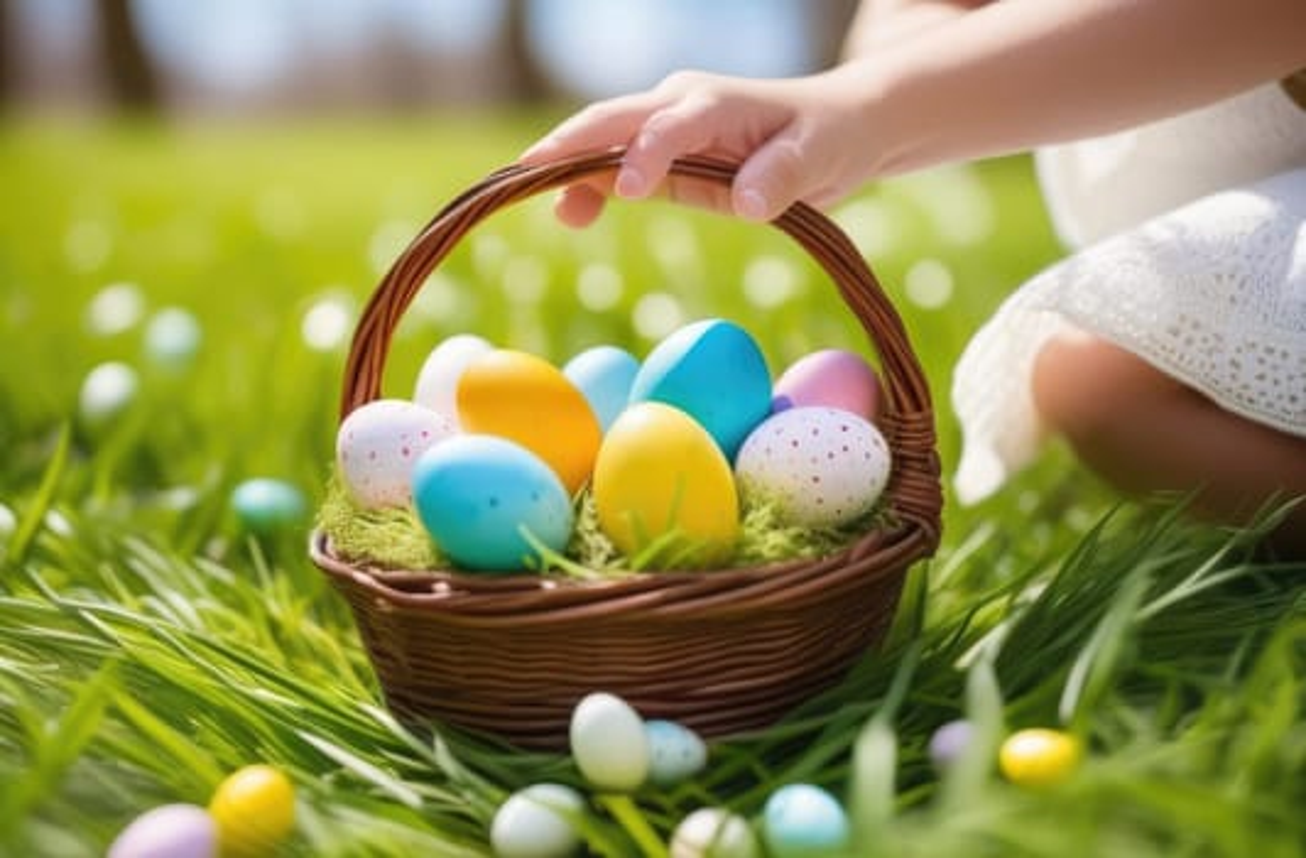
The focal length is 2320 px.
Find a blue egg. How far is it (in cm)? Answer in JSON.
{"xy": [491, 503], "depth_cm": 81.2}
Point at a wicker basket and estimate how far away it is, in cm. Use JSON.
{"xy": [655, 611], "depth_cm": 79.5}
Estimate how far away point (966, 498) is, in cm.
107.8
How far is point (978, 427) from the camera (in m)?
1.09
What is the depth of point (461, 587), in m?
0.81
